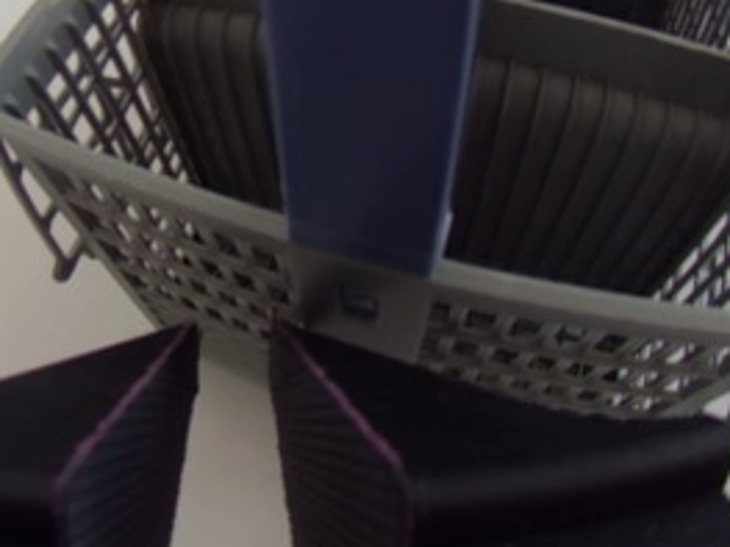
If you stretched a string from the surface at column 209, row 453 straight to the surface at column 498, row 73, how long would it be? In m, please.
Around 0.132m, point to point.
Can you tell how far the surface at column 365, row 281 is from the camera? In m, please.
0.098m.
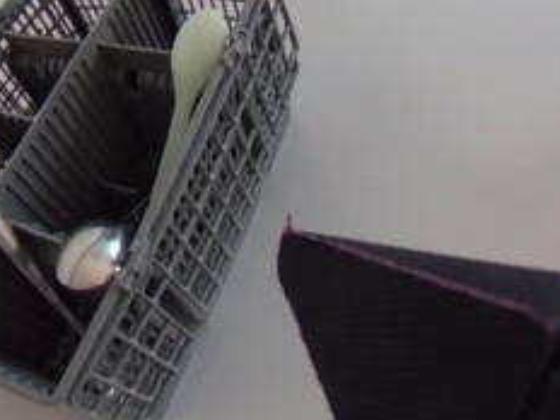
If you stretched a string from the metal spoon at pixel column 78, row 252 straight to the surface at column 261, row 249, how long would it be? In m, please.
Around 0.132m, point to point.
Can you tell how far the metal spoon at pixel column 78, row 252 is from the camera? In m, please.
0.198m.
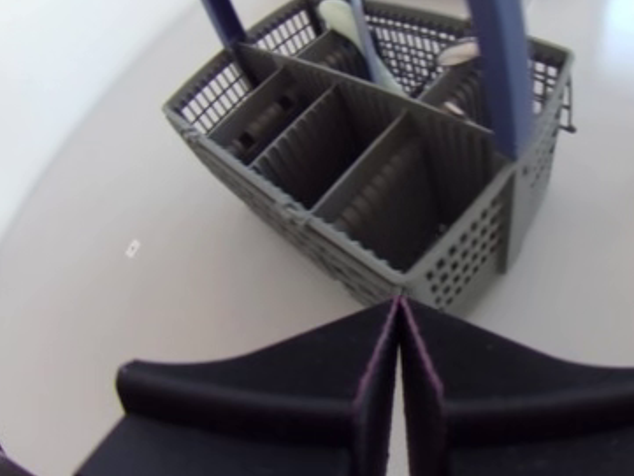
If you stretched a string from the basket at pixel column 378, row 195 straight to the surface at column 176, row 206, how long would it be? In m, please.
Around 0.240m, point to point.
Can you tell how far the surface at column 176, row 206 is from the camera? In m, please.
0.383m.
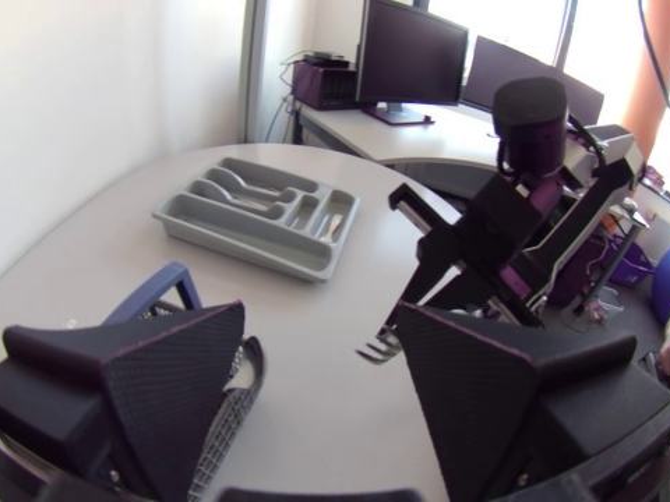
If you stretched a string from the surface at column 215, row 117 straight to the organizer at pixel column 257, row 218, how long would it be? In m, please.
Around 0.764m, point to point.
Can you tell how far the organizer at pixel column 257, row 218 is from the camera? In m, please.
0.575m.
